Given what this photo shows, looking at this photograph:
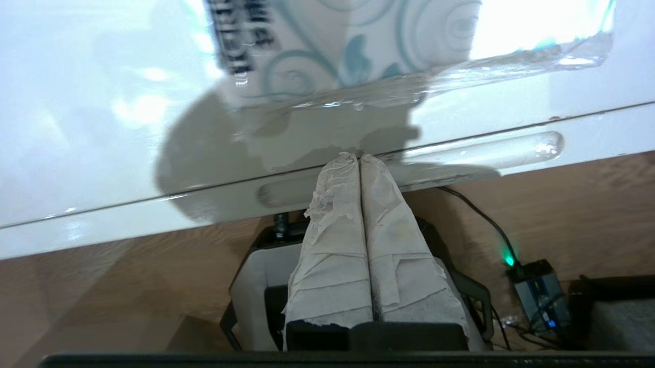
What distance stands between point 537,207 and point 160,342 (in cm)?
112.0

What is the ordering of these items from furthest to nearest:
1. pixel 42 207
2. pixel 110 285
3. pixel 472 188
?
1. pixel 110 285
2. pixel 472 188
3. pixel 42 207

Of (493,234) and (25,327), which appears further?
(25,327)

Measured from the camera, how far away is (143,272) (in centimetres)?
100.8

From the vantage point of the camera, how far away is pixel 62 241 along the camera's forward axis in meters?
0.39

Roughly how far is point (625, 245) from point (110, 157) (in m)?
1.05

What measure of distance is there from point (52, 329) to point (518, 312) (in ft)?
5.02

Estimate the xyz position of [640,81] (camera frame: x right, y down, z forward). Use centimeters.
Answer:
(26.7, -9.1, 28.3)

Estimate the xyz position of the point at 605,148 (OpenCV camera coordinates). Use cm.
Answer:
(25.8, -3.5, 30.7)

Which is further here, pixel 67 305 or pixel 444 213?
pixel 67 305

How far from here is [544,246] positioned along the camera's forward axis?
0.81 meters

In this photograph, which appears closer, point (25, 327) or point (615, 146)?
point (615, 146)

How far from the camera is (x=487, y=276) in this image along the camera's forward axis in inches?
34.18

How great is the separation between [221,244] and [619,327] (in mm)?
968

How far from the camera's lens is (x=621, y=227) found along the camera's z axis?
76.9 cm

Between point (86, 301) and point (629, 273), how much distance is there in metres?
1.60

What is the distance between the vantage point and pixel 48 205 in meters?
0.38

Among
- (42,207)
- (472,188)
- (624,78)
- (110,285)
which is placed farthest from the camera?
(110,285)

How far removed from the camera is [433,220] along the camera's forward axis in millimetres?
814

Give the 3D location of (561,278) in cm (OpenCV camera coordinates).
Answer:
(59.3, 23.7, 84.2)

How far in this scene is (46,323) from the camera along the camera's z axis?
1.17m

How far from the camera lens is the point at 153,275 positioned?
1.01 metres

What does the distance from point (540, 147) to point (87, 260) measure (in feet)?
3.98
